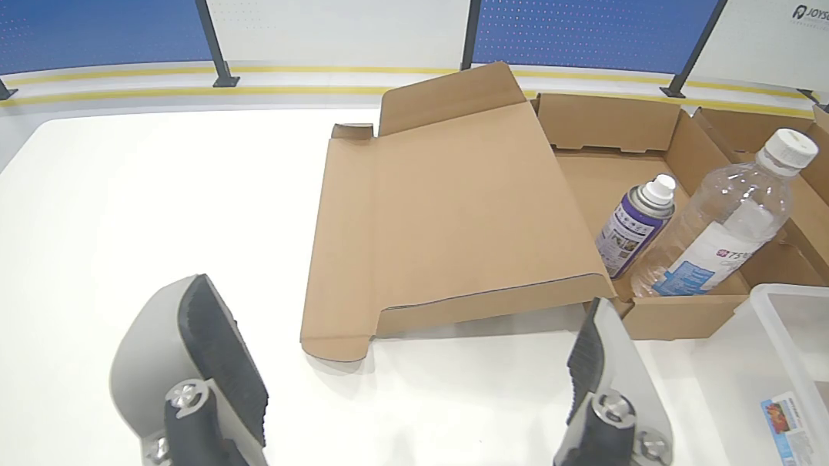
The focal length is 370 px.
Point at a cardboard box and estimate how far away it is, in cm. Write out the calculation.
Location: (446, 217)
Edge pixels: (314, 239), (561, 177)
Apparent size = √((561 − 314)² + (239 − 177)²) = 255 px
Actual size ≈ 26.6 cm
Distance from the camera = focal length × actual size / apparent size = 370 × 26.6 / 255 = 38.6 cm
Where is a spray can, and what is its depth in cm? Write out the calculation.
Location: (645, 209)
Edge pixels: (617, 206), (654, 237)
Apparent size = √((654 − 617)² + (237 − 206)²) = 48 px
Actual size ≈ 4.3 cm
Distance from the camera = focal length × actual size / apparent size = 370 × 4.3 / 48 = 33.1 cm
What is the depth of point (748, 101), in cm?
229.9
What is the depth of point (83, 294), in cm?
35.0
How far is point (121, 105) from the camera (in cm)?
205.3
